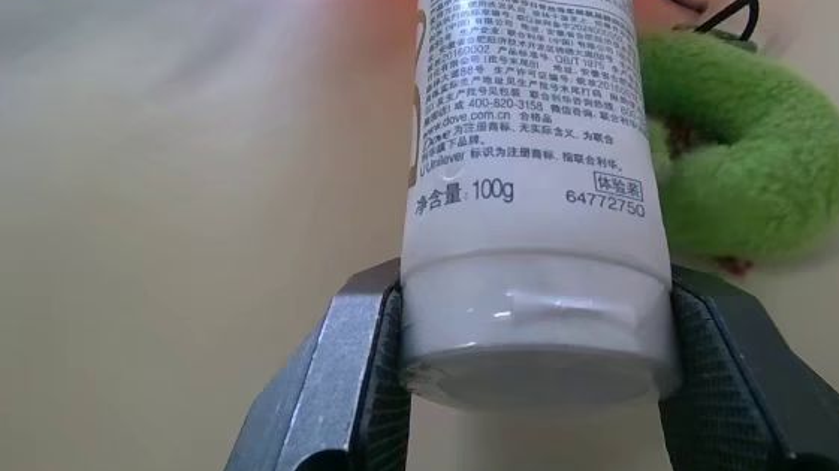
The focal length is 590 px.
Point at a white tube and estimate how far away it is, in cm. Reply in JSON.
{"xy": [536, 271], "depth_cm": 7.4}
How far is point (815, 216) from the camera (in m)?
0.123
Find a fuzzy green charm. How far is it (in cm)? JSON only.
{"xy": [766, 181], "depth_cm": 12.1}
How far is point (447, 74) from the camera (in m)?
0.094
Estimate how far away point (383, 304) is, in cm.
7.8
